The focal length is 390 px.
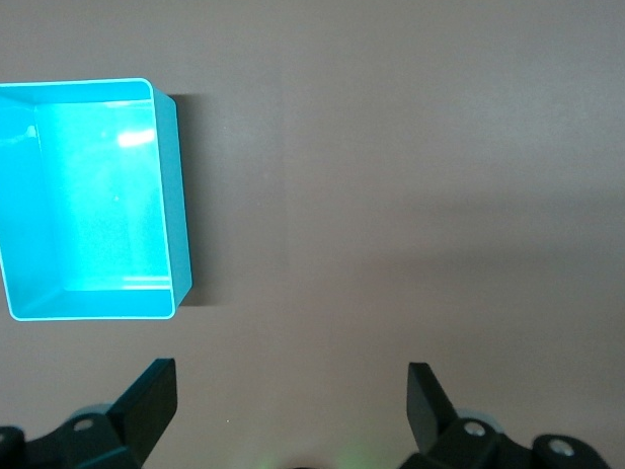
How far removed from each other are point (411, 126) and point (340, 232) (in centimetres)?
19.2

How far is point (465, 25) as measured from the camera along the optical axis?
55.4 centimetres

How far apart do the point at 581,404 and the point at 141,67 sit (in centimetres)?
90.0

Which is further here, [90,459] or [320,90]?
[320,90]

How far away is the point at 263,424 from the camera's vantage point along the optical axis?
2.268ft

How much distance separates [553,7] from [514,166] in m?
0.223

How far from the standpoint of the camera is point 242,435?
69.7 cm

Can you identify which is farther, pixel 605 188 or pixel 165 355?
pixel 165 355

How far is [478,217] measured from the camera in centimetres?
60.5

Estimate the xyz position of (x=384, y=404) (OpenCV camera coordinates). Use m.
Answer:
(0.124, 0.295, 0.674)

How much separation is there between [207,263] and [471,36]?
52.4 cm

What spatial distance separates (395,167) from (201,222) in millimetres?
315

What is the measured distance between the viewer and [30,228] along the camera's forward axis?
1.948ft

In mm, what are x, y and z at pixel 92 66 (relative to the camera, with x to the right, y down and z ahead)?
(-328, -251, 585)

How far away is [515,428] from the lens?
0.673m

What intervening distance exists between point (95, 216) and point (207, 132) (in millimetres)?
229

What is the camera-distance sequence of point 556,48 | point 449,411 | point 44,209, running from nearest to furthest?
1. point 449,411
2. point 556,48
3. point 44,209

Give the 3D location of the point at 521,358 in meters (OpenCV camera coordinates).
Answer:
(0.349, 0.207, 0.647)

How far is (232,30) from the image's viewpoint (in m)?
0.568

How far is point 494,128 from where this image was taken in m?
0.579

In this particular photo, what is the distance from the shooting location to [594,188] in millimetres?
590

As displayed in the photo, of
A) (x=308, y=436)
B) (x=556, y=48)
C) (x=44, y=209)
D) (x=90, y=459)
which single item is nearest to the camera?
(x=90, y=459)
